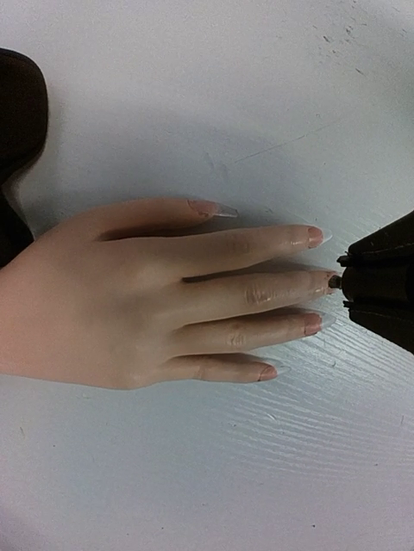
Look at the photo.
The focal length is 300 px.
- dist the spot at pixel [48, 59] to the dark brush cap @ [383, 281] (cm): 23
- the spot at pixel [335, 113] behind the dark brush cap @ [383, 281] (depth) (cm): 8
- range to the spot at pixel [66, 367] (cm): 12
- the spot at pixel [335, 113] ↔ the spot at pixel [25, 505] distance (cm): 35
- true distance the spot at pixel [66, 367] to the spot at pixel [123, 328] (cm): 3
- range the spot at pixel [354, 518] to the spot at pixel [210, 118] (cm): 29
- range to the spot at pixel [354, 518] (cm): 15
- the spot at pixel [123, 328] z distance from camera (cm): 12
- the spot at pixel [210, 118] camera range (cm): 15
